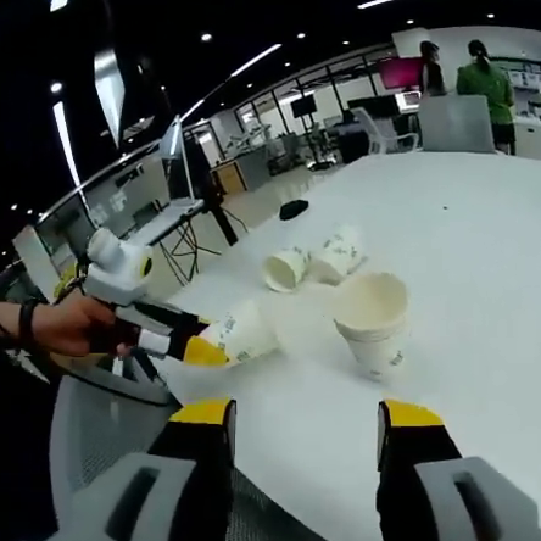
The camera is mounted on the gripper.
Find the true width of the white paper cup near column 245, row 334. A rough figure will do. 6 centimeters
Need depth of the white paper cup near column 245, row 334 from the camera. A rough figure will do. 27 centimeters
